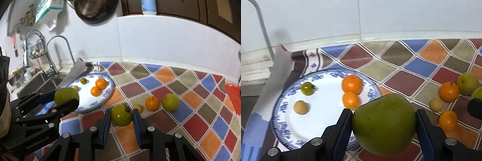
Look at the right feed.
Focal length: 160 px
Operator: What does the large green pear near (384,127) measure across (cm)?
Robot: About 4.7 centimetres.
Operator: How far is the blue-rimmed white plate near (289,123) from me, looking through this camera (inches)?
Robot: About 9.3 inches.
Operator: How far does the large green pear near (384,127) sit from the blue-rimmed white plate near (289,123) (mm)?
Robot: About 228 millimetres.
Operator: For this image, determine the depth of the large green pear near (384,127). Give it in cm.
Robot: About 9.8 centimetres.
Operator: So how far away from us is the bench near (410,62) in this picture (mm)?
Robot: About 406 millimetres.
